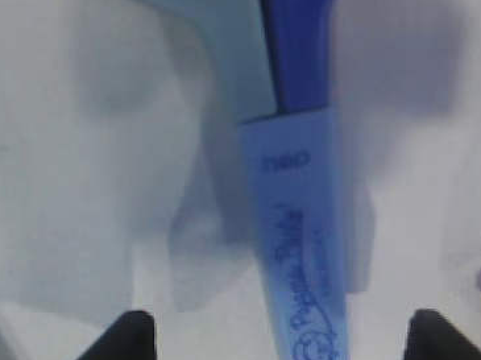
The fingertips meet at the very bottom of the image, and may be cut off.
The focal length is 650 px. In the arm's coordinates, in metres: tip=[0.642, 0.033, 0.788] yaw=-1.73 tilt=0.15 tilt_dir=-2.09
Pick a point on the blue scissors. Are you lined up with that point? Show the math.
Blue scissors: pixel (261, 19)
Spot straight below the gripper: (272, 313)
Gap right in the image ≈ -0.002 m
Gap up in the image ≈ 0.059 m
Image right, in the arm's axes = (cos(yaw), sin(yaw)) = (cos(-1.73), sin(-1.73)) = (-0.159, -0.987)
Image up, in the arm's axes = (-sin(yaw), cos(yaw)) = (0.987, -0.159)
Move = gap right × image right + gap up × image up = -0.002 × (-0.159, -0.987) + 0.059 × (0.987, -0.159) = (0.059, -0.007) m
Target = tip + move = (0.642, 0.033) + (0.059, -0.007) = (0.701, 0.026) m
Length of the move = √(0.059² + (-0.007)²) = 0.059 m
Lined up (within 0.02 m)? 0.059 ≥ 0.02, so no
